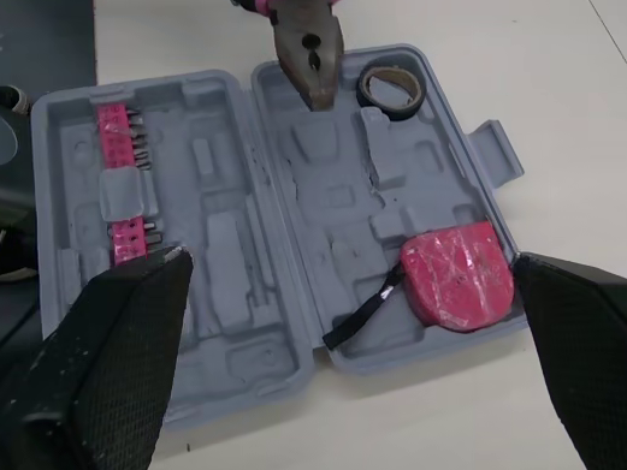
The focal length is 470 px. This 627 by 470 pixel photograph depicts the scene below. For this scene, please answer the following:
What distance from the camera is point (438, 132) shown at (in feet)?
0.993

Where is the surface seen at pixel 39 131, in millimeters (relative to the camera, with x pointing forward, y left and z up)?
(254, 148, 56)

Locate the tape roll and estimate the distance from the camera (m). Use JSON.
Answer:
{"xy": [367, 89], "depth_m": 0.306}

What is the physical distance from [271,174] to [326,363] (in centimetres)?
10.8

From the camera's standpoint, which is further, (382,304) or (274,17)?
(382,304)

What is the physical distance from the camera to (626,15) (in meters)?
0.389

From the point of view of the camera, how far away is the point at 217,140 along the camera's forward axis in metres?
0.281

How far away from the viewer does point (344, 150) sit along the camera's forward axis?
0.960 ft

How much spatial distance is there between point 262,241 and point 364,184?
7.5 centimetres

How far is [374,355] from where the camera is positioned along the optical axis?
0.780 ft

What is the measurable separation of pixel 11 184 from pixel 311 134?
0.217m

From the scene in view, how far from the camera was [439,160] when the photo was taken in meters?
0.295

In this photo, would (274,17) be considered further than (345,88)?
No

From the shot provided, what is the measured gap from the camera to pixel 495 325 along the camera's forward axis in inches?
9.78

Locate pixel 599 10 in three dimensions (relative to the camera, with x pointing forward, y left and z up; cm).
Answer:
(38.7, -24.1, 18.9)

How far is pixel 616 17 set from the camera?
0.386m

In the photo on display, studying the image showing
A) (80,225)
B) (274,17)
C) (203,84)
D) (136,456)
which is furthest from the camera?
(203,84)

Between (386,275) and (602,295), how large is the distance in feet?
0.636
